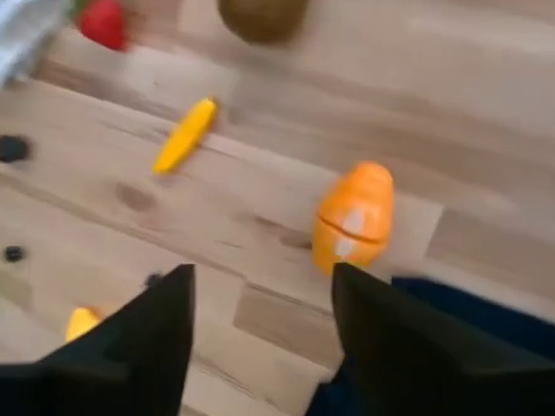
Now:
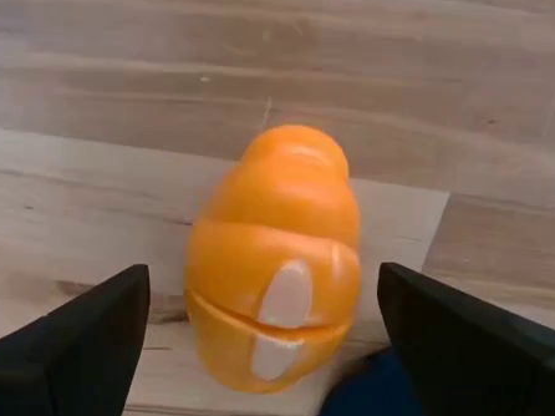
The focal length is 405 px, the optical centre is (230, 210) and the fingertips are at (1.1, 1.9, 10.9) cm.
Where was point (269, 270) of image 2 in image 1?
[350, 210]
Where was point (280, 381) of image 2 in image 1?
[345, 258]
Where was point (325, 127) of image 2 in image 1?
[390, 167]
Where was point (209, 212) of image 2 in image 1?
[331, 190]
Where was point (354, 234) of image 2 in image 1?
[387, 207]
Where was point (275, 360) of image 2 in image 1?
[345, 248]
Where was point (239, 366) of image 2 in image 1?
[330, 249]
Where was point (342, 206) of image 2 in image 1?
[386, 194]
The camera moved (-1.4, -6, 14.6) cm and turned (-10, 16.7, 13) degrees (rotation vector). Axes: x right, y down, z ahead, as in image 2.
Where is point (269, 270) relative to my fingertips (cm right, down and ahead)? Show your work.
Same point in image 1: (350, 210)
Lens distortion: small
With the camera's turn undone = (350, 210) rotated by (10, -16.7, -13) degrees = (219, 127)
Disparity in y = 127 − 270 = -143 px
Pixels from centre = 127 − 210 = -83 px
Depth = (focal length × move down − pixels from centre × move ahead) ÷ disparity = (405 × (-6) − (-83) × 14.6) ÷ (-143) = (-2430 − (-1211.8)) ÷ (-143) = -1218.2 ÷ (-143) = 8.5 cm
Right of the camera = (x − centre x) × depth ÷ focal length = (269 − 230) × 8.5 ÷ 405 = 0.8 cm
Down from the camera = (y − centre y) × depth ÷ focal length = (270 − 210) × 8.5 ÷ 405 = 1.3 cm
Offset = (right, down, depth) − fingertips = (0.8, 1.3, 8.5) − (1.1, 1.9, 10.9) = (-0.3, -0.6, -2.4) cm
Would closing now pinch that exact spot? maybe
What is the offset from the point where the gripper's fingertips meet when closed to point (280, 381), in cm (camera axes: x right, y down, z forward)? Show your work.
Same point in image 1: (345, 258)
Lens distortion: small
With the camera's turn undone = (345, 258) rotated by (10, -16.7, -13) degrees = (224, 174)
Disparity in y = 174 − 381 = -207 px
Pixels from centre = 174 − 210 = -36 px
Depth = (focal length × move down − pixels from centre × move ahead) ÷ disparity = (405 × (-6) − (-36) × 14.6) ÷ (-207) = (-2430 − (-525.6)) ÷ (-207) = -1904.4 ÷ (-207) = 9.2 cm
Right of the camera = (x − centre x) × depth ÷ focal length = (280 − 230) × 9.2 ÷ 405 = 1.1 cm
Down from the camera = (y − centre y) × depth ÷ focal length = (381 − 210) × 9.2 ÷ 405 = 3.9 cm
Offset = (right, down, depth) − fingertips = (1.1, 3.9, 9.2) − (1.1, 1.9, 10.9) = (0.0, 2.0, -1.7) cm
Would closing now pinch that exact spot? maybe
